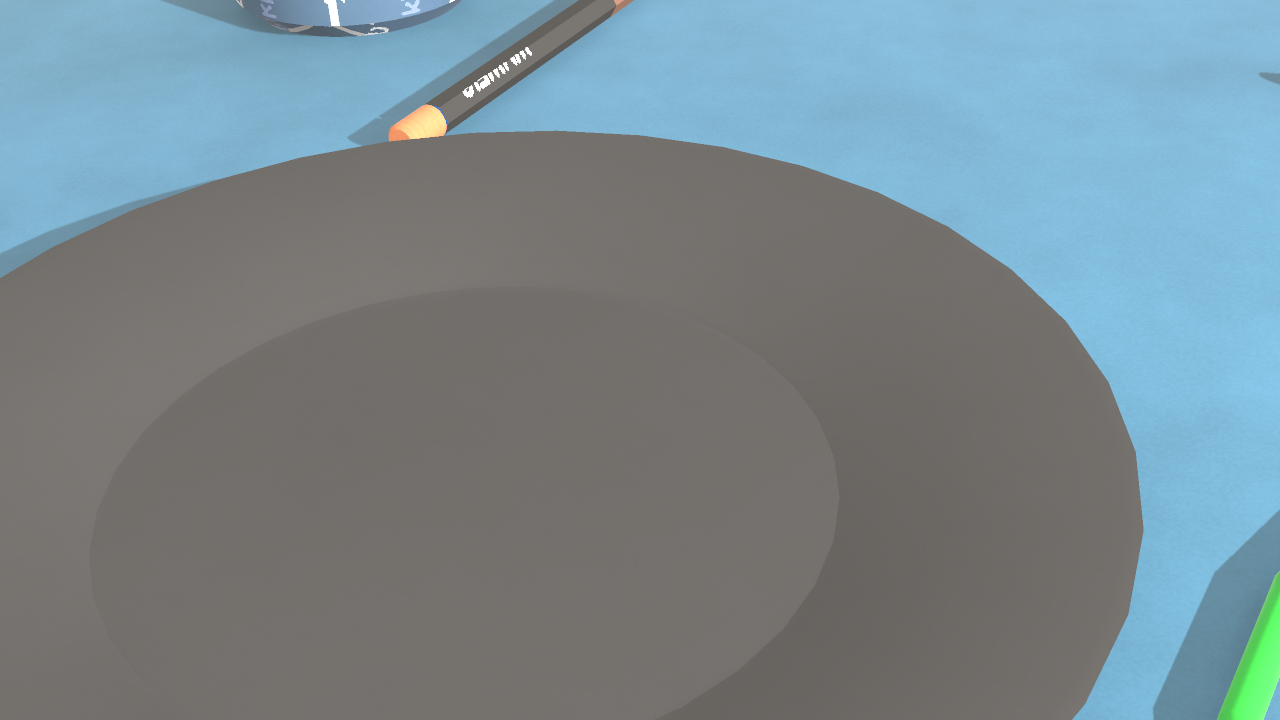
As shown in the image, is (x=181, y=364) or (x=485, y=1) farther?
(x=485, y=1)

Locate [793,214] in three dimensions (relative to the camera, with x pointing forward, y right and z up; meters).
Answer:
(0.354, 0.034, 0.032)

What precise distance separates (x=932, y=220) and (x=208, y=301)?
0.517 feet

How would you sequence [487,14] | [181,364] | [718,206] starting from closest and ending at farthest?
[181,364], [718,206], [487,14]

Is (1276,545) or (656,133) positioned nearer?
(1276,545)

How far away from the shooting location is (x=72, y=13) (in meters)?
0.50

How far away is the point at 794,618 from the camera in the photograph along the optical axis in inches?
10.36

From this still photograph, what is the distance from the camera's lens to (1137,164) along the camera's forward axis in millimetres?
396

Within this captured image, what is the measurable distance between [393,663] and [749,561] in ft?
0.21

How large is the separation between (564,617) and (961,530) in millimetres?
69

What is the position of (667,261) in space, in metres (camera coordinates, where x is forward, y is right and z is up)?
(0.351, 0.006, 0.022)

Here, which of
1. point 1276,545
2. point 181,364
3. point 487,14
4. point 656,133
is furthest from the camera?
point 487,14

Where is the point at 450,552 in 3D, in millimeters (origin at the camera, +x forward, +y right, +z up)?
(280, -33, -34)

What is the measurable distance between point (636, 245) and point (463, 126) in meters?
0.09

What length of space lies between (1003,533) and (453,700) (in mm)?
95

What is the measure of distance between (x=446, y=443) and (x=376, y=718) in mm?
70

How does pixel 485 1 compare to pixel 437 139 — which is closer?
pixel 437 139

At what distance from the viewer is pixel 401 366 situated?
328 millimetres

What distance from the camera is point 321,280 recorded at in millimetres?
351

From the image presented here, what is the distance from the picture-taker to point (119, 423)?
0.31 m

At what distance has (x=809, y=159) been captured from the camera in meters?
0.40

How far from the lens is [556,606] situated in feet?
0.88

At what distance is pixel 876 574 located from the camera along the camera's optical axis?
0.27 m
